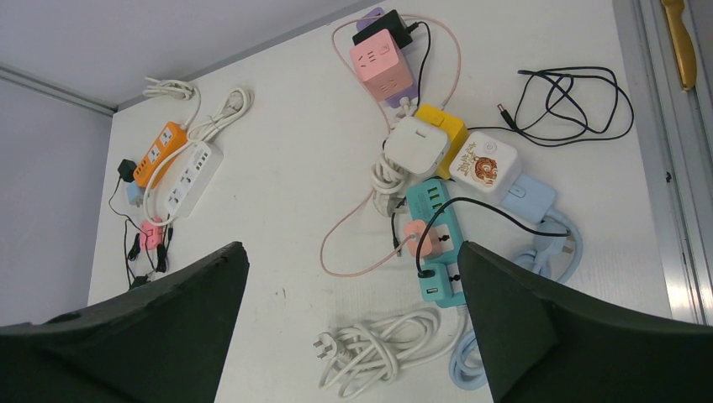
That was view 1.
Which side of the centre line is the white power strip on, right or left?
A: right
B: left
B
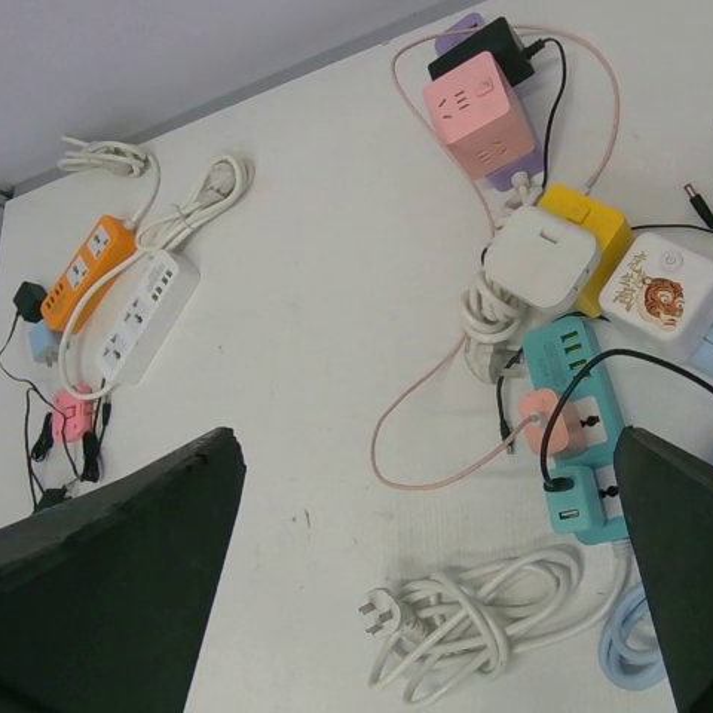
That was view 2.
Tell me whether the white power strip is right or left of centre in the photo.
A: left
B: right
A
